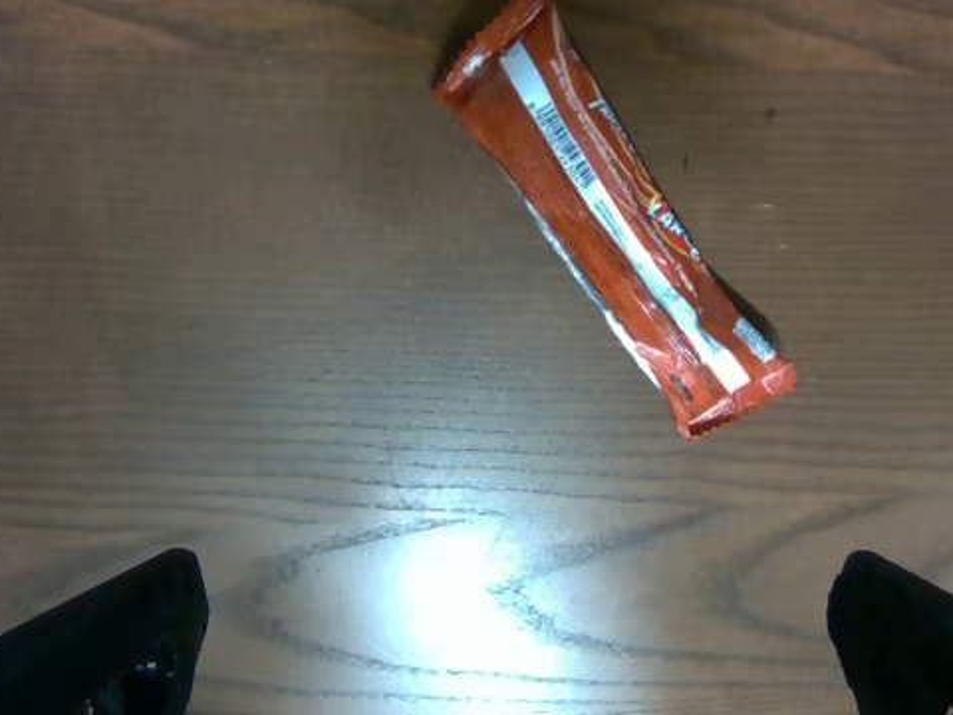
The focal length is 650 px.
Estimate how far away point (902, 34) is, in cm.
25.1
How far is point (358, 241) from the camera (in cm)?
24.1
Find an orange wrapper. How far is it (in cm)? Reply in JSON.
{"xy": [517, 86], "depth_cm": 22.9}
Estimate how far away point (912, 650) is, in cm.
7.6
